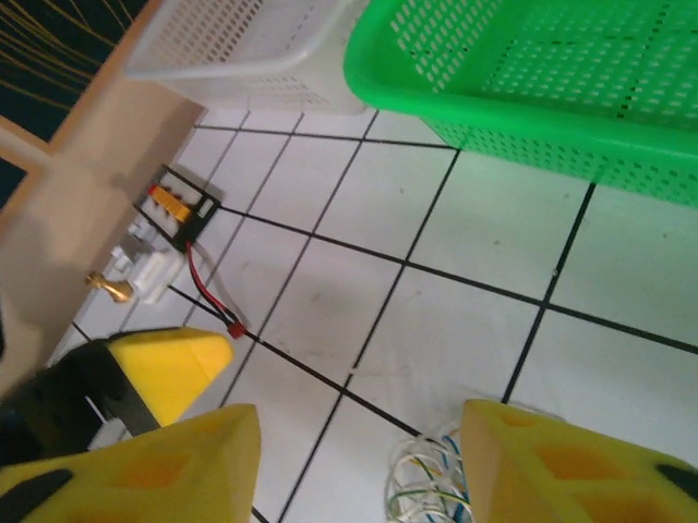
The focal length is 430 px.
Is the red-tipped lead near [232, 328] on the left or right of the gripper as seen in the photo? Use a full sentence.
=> The lateral correction needed for the red-tipped lead near [232, 328] is to the left.
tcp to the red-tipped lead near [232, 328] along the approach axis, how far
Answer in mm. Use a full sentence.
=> Projected onto the approach axis, the distance from the fingertips to the red-tipped lead near [232, 328] comes to 235 mm.
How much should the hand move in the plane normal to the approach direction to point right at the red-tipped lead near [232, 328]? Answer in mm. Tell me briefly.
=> Move 101 mm to the left and 138 mm down.
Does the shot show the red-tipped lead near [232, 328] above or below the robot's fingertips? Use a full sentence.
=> In the shot, the red-tipped lead near [232, 328] is above the robot's fingertips.
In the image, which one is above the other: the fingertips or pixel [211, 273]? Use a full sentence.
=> In the image, pixel [211, 273] is above the fingertips.
